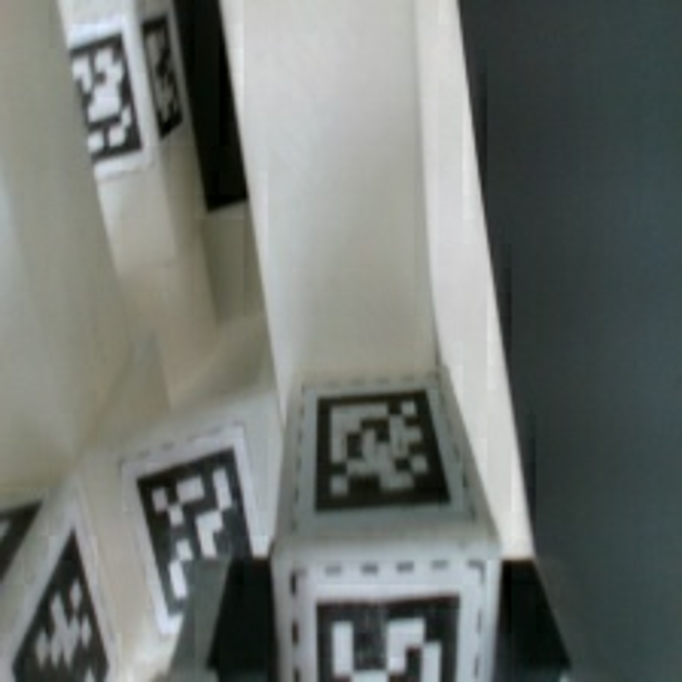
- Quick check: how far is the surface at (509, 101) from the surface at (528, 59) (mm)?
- 10 millimeters
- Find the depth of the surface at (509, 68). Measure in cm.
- 17.6 centimeters
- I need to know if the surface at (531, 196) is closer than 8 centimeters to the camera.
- no
